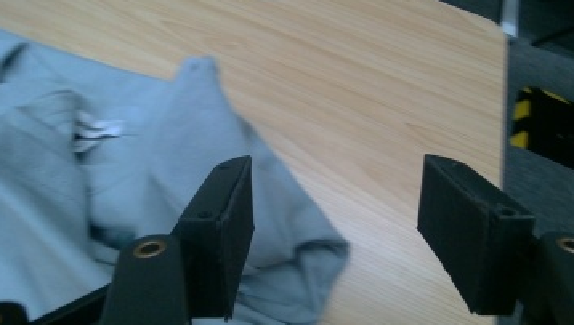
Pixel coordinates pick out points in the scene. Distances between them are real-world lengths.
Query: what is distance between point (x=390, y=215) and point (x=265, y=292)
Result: 9.5cm
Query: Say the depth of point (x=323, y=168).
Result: 24.0cm
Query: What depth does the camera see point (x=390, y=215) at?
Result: 22.9cm
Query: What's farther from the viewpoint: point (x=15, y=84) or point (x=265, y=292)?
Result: point (x=15, y=84)
